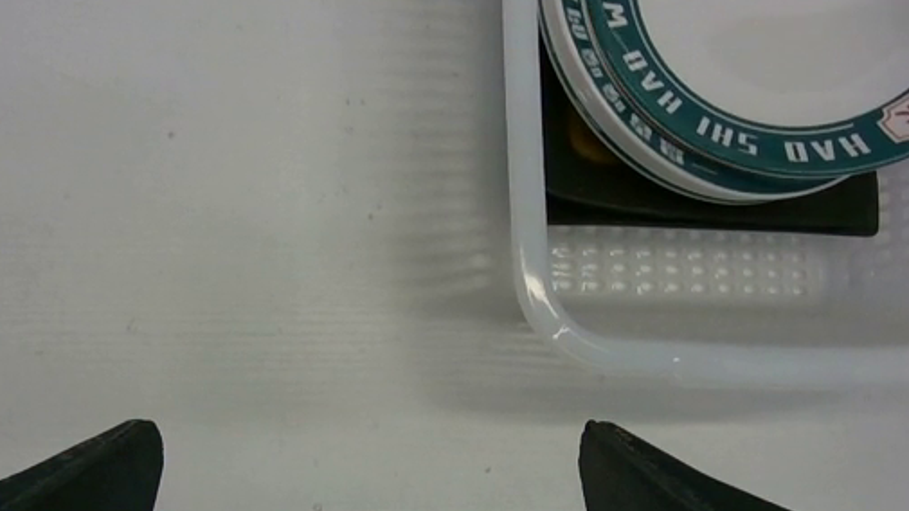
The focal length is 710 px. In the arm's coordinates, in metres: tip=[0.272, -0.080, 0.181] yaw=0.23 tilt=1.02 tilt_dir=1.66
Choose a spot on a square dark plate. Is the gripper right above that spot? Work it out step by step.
Square dark plate: at (717, 213)
Going straight down, the gripper lands at: (299, 440)
Offset right in the image ≈ 0.195 m
Offset up in the image ≈ 0.106 m
Image right, in the arm's axes = (cos(yaw), sin(yaw)) = (cos(0.23), sin(0.23)) = (0.974, 0.228)
Image up, in the arm's axes = (-sin(yaw), cos(yaw)) = (-0.228, 0.974)
Move = offset right * image right + offset up * image up = 0.195 * (0.974, 0.228) + 0.106 * (-0.228, 0.974) = (0.166, 0.148) m
New position = tip + move = (0.272, -0.080) + (0.166, 0.148) = (0.438, 0.068) m
Distance to move = sqrt(0.166^2 + 0.148^2) = 0.222 m
Lined up (within 0.02 m)? 0.222 >= 0.02, so no
